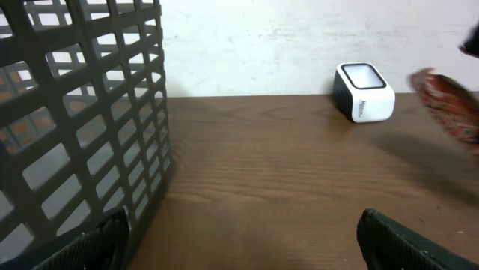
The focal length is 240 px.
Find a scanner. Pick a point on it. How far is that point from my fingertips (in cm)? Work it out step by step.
Where the fingertips would meet: pixel (238, 221), depth ≈ 9.5 cm
Scanner: pixel (364, 91), depth ≈ 45.7 cm
Forward = object depth - fingertip depth = 45.7 - 9.5 = 36.2 cm
Right of the fingertips ≈ 23.3 cm
Down from the fingertips ≈ -11.6 cm
Distance = sqrt(forward^2 + right^2 + down^2) = sqrt(36.2^2 + 23.3^2 + (-11.6)^2) = 44.6 cm
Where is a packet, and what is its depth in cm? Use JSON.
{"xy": [449, 101], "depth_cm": 25.7}
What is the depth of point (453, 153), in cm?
39.4
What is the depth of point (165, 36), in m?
0.538
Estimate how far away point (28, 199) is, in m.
0.115
